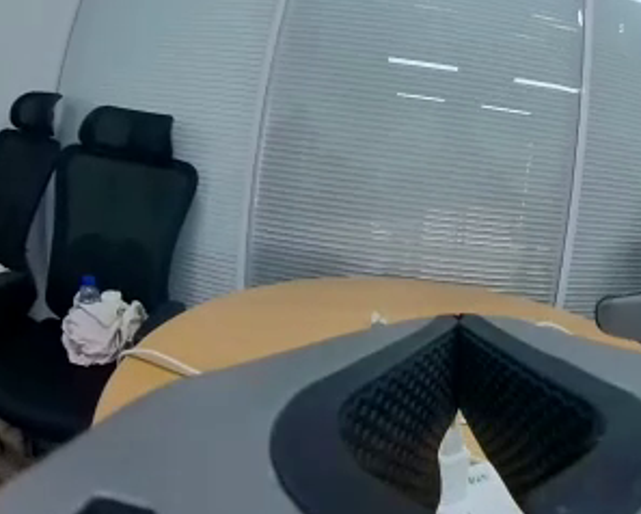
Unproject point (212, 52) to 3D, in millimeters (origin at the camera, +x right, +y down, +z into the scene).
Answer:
(-424, -663, 1044)

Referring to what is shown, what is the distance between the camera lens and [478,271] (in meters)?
0.97

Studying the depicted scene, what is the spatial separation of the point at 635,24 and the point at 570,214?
775 mm

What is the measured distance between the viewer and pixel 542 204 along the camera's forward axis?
2.796 ft

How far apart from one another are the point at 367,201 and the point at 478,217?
0.35 m

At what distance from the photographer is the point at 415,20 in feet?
2.68

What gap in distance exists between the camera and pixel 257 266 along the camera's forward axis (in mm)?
1178

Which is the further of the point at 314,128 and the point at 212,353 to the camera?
the point at 314,128

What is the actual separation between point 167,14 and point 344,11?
27.73 inches

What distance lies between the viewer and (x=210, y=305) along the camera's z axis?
774mm

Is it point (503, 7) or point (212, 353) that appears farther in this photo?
point (503, 7)

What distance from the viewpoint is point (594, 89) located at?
688mm

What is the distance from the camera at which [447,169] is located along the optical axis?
91.4 cm

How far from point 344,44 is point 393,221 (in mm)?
592

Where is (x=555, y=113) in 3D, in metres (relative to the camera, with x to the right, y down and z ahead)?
(0.715, -0.429, 0.759)

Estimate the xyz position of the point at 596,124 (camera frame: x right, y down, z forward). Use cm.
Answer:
(86.2, -39.2, 71.9)

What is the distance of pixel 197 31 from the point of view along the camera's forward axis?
1042 millimetres

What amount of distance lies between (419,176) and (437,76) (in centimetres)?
32.3

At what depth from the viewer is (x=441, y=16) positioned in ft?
2.58

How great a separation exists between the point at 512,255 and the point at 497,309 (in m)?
0.24

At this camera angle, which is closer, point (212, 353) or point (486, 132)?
point (212, 353)
